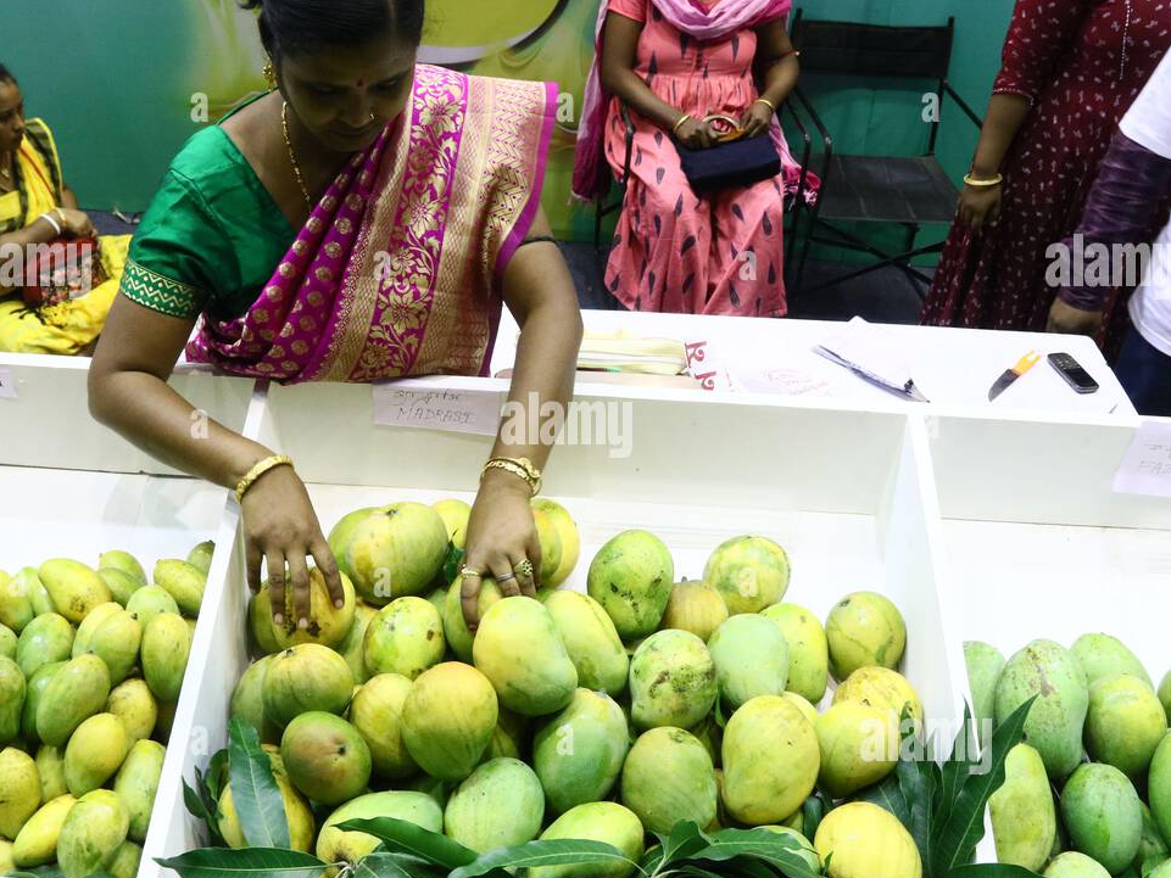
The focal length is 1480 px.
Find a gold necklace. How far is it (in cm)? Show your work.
Location: (293, 154)
Endpoints: (282, 96), (311, 205)
Size in the image = sqrt((311 - 282)^2 + (205 - 96)^2) = 113 px
Real size ≈ 12.4 cm
Depth = focal length * real size / size in the image = 1480 * 12.4 / 113 = 162.4 cm
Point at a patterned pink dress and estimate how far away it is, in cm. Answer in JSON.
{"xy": [662, 196], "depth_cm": 307.2}
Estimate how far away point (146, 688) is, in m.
1.545
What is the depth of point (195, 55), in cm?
348.8
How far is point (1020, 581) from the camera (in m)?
1.829
